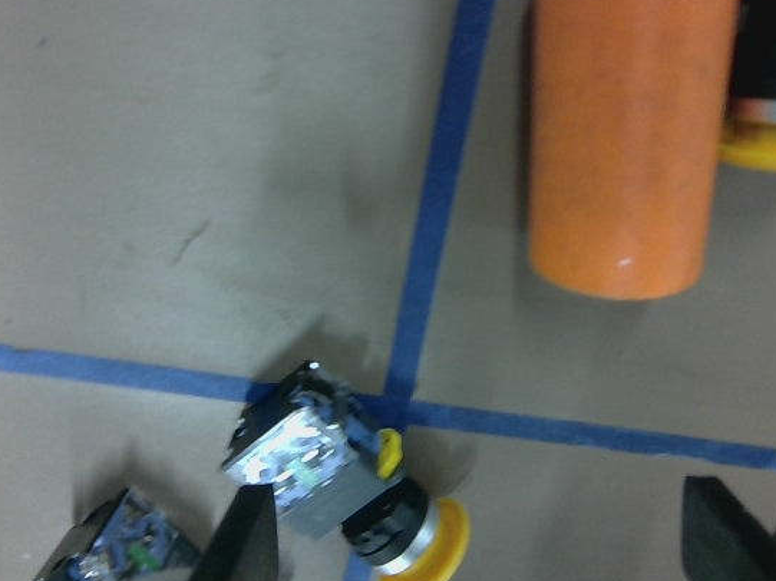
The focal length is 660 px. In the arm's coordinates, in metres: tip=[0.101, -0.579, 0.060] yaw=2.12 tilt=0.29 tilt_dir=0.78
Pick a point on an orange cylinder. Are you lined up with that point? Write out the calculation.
Orange cylinder: pixel (636, 25)
Spot straight below the gripper: (444, 355)
Offset right in the image ≈ 0.038 m
Offset up in the image ≈ 0.106 m
Image right, in the arm's axes = (cos(yaw), sin(yaw)) = (cos(2.12), sin(2.12)) = (-0.522, 0.853)
Image up, in the arm's axes = (-sin(yaw), cos(yaw)) = (-0.853, -0.522)
Move = offset right × image right + offset up × image up = 0.038 × (-0.522, 0.853) + 0.106 × (-0.853, -0.522) = (-0.110, -0.023) m
New position = tip + move = (0.101, -0.579) + (-0.110, -0.023) = (-0.009, -0.602) m
Length of the move = √((-0.110)² + (-0.023)²) = 0.112 m
Lined up (within 0.02 m)? 0.112 ≥ 0.02, so no
